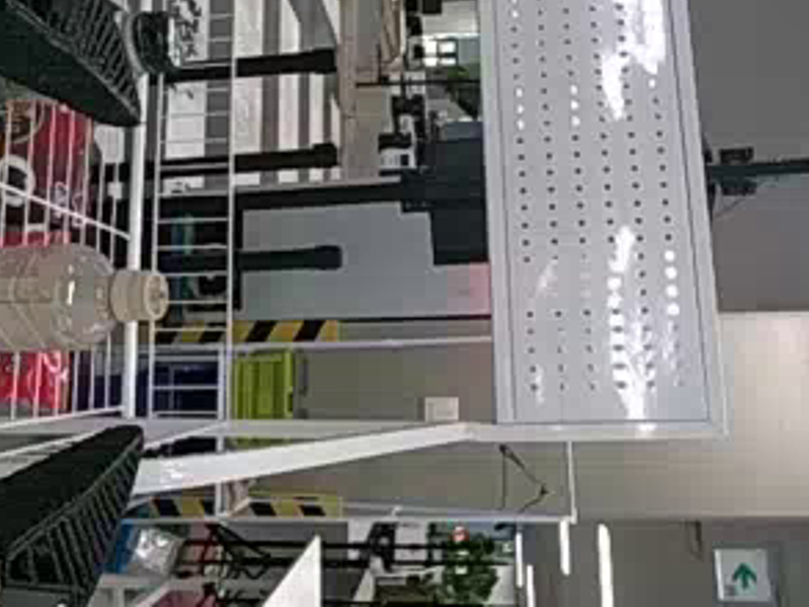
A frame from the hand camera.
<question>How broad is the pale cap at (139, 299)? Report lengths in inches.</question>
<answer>1.2 inches</answer>
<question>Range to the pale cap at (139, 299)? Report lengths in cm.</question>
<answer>34.2 centimetres</answer>
